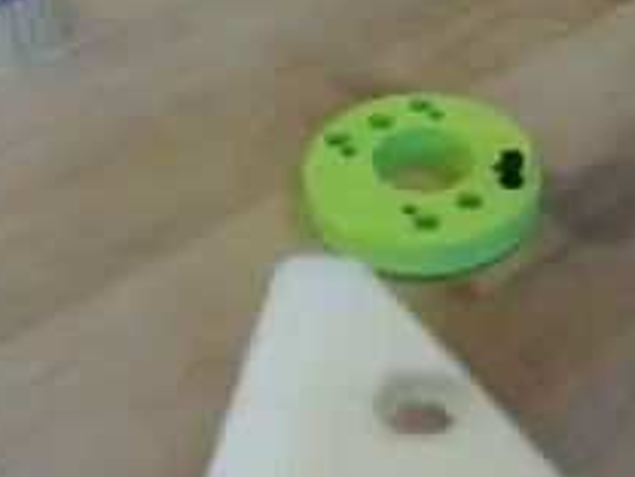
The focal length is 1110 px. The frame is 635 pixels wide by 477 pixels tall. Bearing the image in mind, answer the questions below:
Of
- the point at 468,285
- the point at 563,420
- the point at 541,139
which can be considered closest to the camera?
the point at 563,420

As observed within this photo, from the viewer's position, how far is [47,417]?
0.363 m

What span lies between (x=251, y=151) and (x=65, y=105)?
8.2 cm

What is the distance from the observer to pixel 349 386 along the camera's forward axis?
111mm

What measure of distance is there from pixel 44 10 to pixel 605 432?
30.3 cm

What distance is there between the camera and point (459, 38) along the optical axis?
0.506 m

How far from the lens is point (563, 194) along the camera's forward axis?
424mm

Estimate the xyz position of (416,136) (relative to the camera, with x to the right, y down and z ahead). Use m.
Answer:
(0.038, -0.039, 0.427)

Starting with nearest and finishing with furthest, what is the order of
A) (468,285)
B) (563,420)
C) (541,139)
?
(563,420) < (468,285) < (541,139)

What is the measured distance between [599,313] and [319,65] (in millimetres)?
183

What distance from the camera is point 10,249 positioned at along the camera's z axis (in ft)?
1.370

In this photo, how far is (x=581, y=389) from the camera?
355 millimetres

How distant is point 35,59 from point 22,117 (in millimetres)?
41

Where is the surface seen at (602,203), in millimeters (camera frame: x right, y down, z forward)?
(109, -13, 418)

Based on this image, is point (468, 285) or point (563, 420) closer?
point (563, 420)

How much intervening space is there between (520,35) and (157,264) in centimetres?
20.5

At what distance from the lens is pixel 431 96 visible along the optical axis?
0.441 m

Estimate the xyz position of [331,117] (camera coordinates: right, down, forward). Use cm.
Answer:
(0.6, -5.0, 46.6)

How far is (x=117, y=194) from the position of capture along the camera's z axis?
17.19 inches

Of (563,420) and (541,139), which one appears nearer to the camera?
(563,420)

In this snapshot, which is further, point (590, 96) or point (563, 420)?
point (590, 96)

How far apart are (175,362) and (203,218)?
0.068 m

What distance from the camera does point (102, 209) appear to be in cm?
43.1
